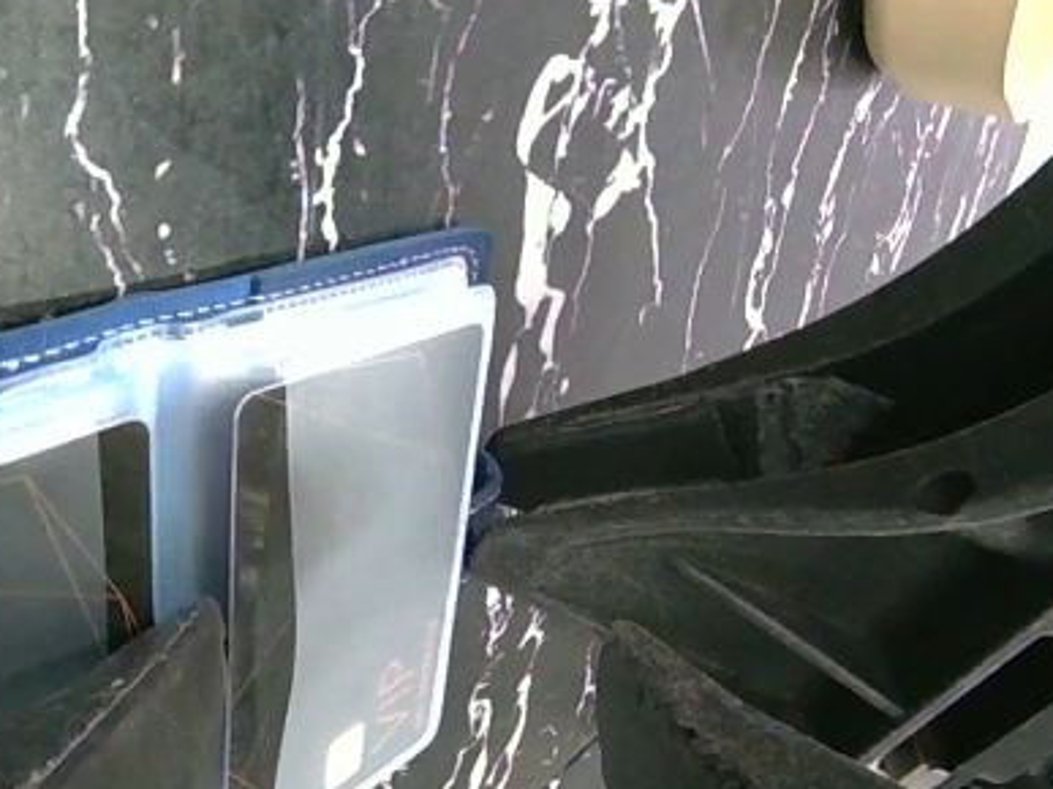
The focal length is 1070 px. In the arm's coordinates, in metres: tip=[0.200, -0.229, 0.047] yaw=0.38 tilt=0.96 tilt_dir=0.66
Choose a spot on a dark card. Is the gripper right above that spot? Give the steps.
Dark card: at (357, 521)
Going straight down, the gripper lands at: (296, 579)
Offset right in the image ≈ 0.015 m
Offset up in the image ≈ 0.002 m
Image right, in the arm's axes = (cos(yaw), sin(yaw)) = (cos(0.38), sin(0.38)) = (0.929, 0.371)
Image up, in the arm's axes = (-sin(yaw), cos(yaw)) = (-0.371, 0.929)
Move = offset right * image right + offset up * image up = 0.015 * (0.929, 0.371) + 0.002 * (-0.371, 0.929) = (0.013, 0.007) m
Target = tip + move = (0.200, -0.229) + (0.013, 0.007) = (0.213, -0.222) m
Length of the move = sqrt(0.013^2 + 0.007^2) = 0.015 m
Lined up (within 0.02 m)? 0.015 < 0.02, so yes
